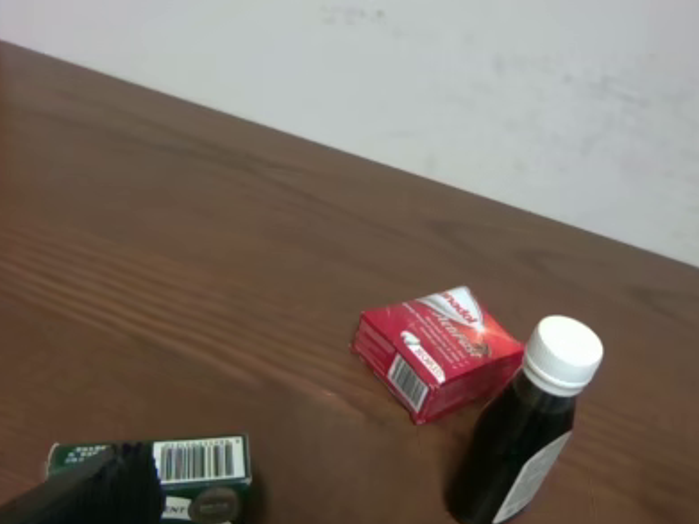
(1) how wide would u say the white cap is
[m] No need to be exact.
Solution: 0.03
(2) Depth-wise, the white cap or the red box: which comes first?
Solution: white cap
